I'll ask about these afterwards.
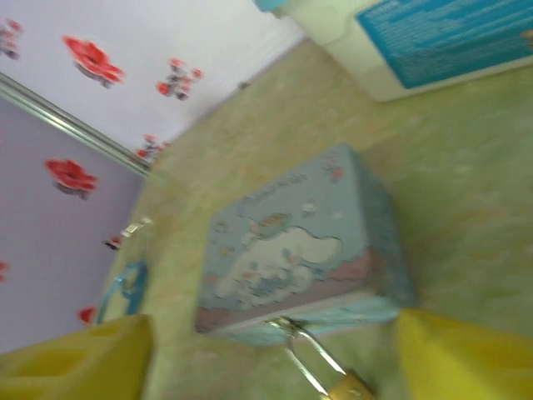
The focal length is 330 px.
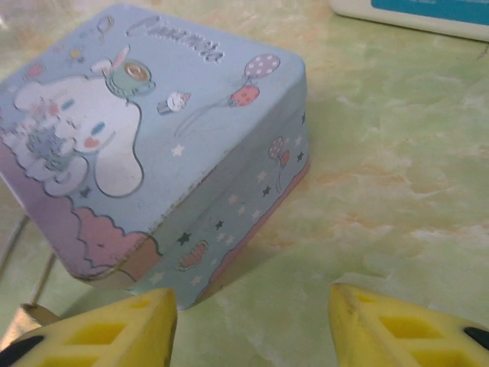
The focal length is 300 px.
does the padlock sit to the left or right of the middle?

left

